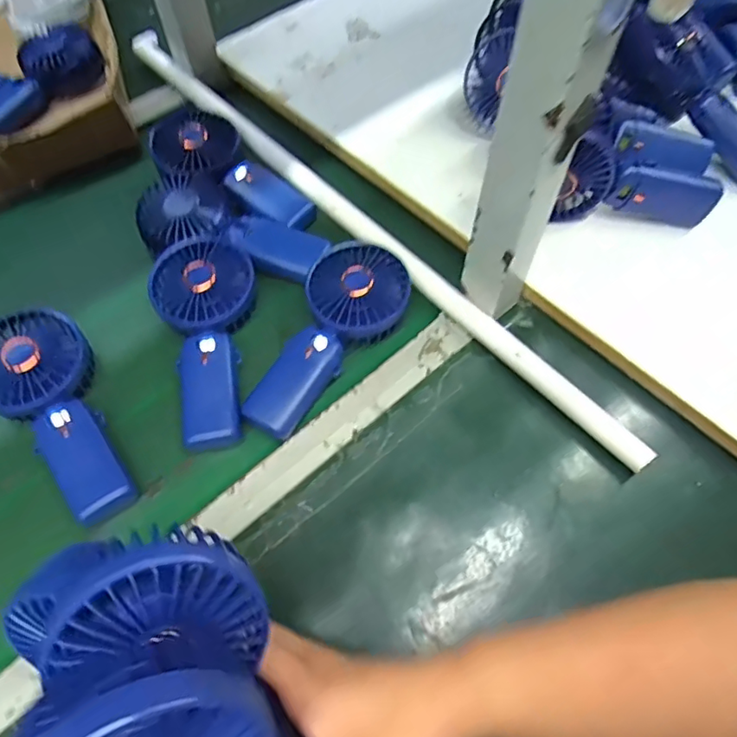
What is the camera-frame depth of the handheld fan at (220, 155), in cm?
54.6
